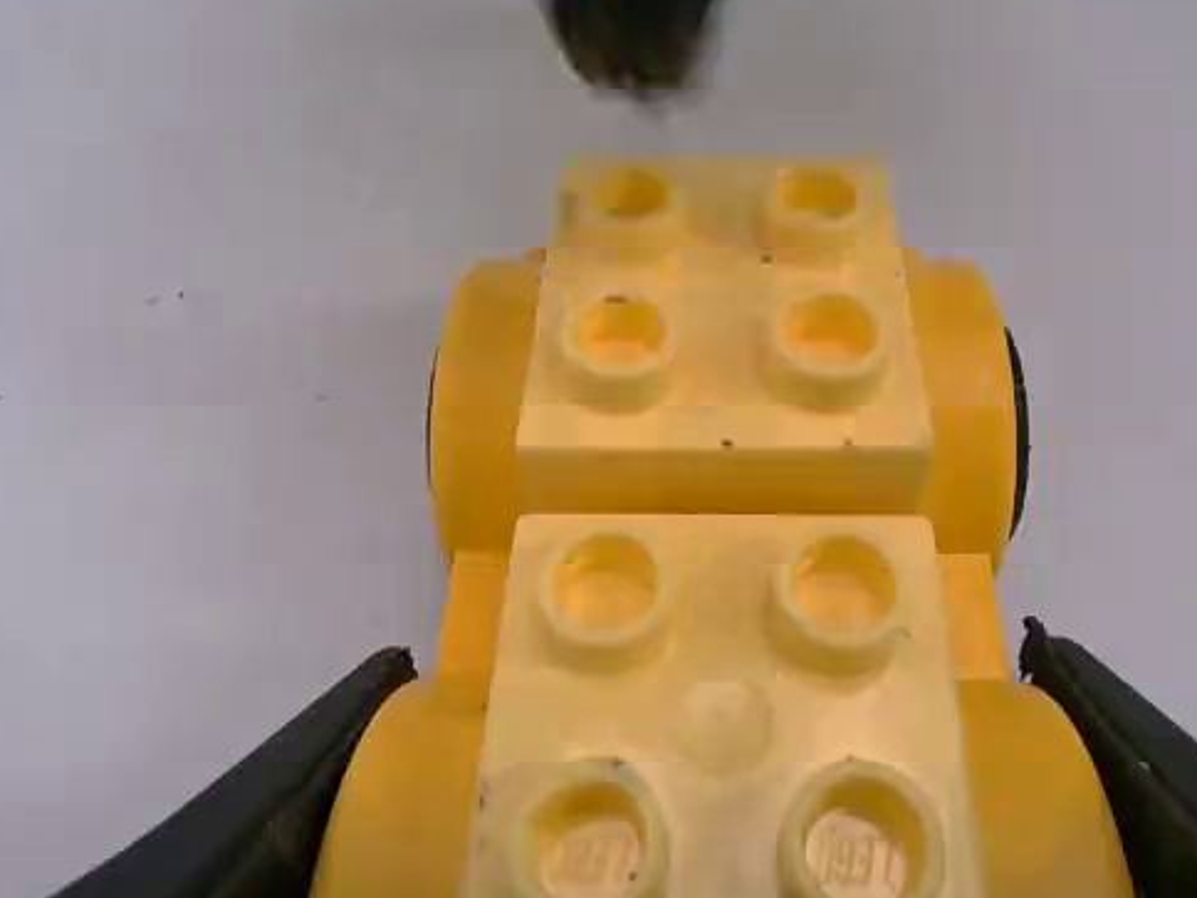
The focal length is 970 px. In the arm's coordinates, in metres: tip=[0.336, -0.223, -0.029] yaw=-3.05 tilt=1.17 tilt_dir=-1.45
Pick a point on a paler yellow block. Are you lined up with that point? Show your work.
Paler yellow block: pixel (723, 735)
Spot straight below the gripper: (723, 686)
Offset right in the image ≈ 0.002 m
Offset up in the image ≈ -0.015 m
Image right, in the arm's axes = (cos(yaw), sin(yaw)) = (cos(-3.05), sin(-3.05)) = (-0.996, -0.091)
Image up, in the arm's axes = (-sin(yaw), cos(yaw)) = (0.091, -0.996)
Move = offset right · image right + offset up · image up = 0.002 · (-0.996, -0.091) + (-0.015) · (0.091, -0.996) = (-0.003, 0.015) m
New position = tip + move = (0.336, -0.223) + (-0.003, 0.015) = (0.333, -0.208) m
Distance to move = √((-0.003)² + 0.015²) = 0.015 m
Lined up (within 0.02 m)? 0.015 < 0.02, so yes
